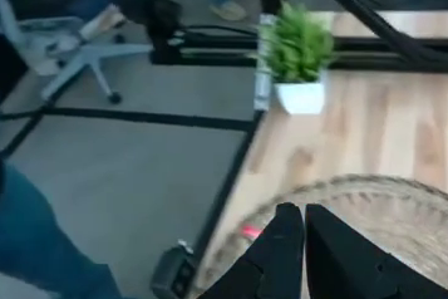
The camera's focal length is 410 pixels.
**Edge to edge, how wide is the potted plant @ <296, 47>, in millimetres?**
97

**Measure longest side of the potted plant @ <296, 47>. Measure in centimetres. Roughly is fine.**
16

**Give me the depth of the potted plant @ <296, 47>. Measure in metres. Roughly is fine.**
0.55

